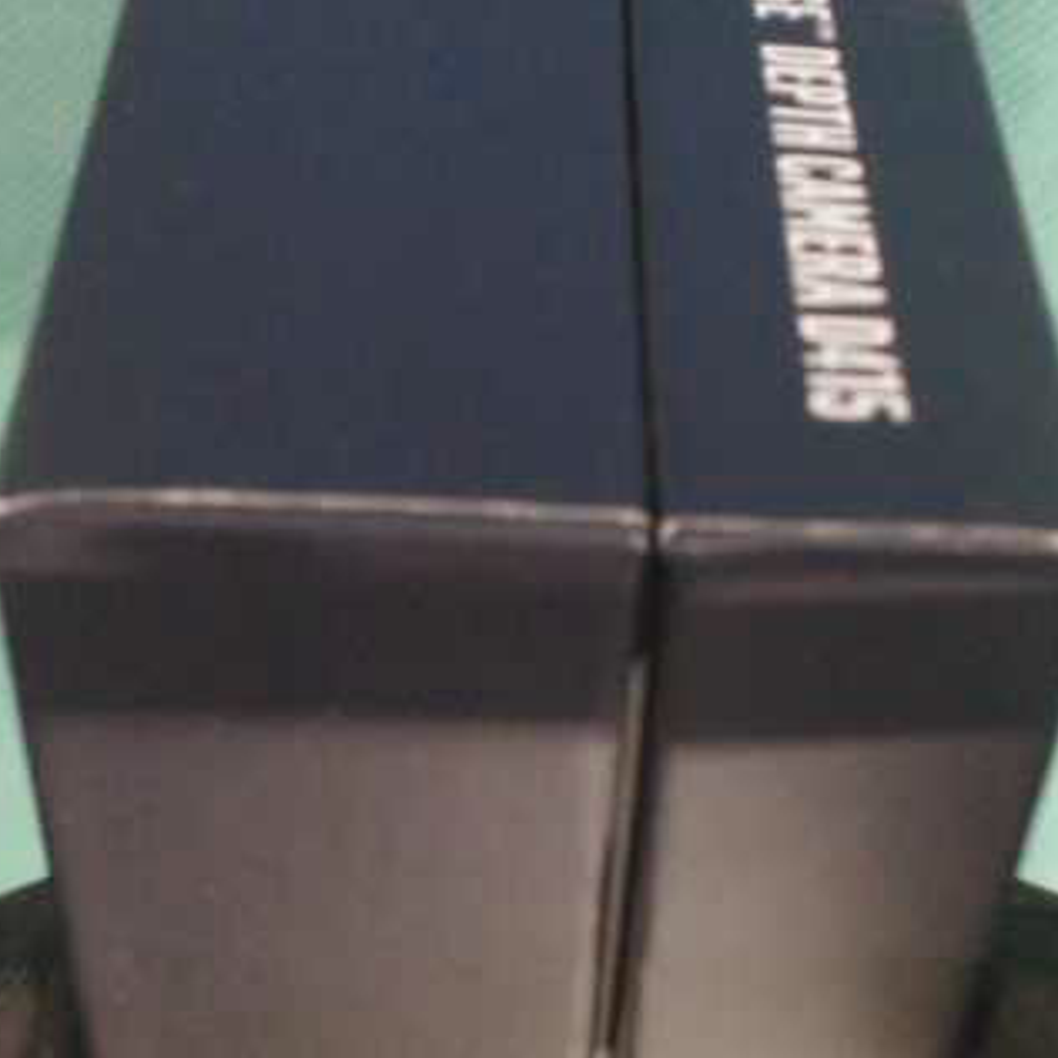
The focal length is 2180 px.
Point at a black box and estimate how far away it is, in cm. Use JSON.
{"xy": [323, 487], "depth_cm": 9.5}
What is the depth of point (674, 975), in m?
0.118
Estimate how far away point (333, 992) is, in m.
0.118
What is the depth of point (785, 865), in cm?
11.3
